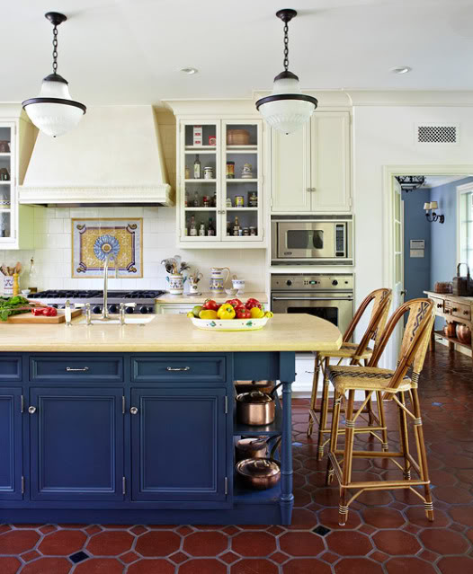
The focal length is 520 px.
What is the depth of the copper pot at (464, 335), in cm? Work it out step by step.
Edge pixels: (464, 324), (464, 343)
True size ~ 22.2 cm
Size in the image = 343 - 324 = 19 px
Depth = focal length * true size / size in the image = 520 * 22.2 / 19 = 607.6 cm
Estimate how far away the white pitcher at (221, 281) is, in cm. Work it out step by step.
Edge pixels: (219, 267), (219, 292)
True size ~ 26.4 cm
Size in the image = 292 - 267 = 25 px
Depth = focal length * true size / size in the image = 520 * 26.4 / 25 = 549.1 cm
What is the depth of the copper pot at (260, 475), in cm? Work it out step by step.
Edge pixels: (236, 473), (280, 473)
True size ~ 23.2 cm
Size in the image = 280 - 236 = 44 px
Depth = focal length * true size / size in the image = 520 * 23.2 / 44 = 274.2 cm
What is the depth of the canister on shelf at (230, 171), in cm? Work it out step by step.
Edge pixels: (230, 161), (230, 178)
True size ~ 16.9 cm
Size in the image = 178 - 161 = 17 px
Depth = focal length * true size / size in the image = 520 * 16.9 / 17 = 516.9 cm
